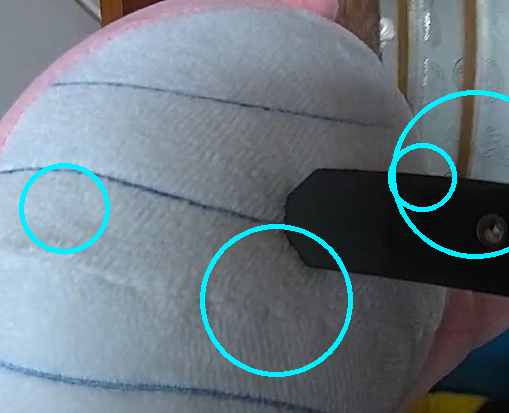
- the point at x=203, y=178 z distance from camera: 70 mm
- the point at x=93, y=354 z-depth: 64 mm
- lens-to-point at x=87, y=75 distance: 78 mm
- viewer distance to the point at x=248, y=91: 78 mm
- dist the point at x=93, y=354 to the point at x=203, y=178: 32 mm
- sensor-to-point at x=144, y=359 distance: 64 mm
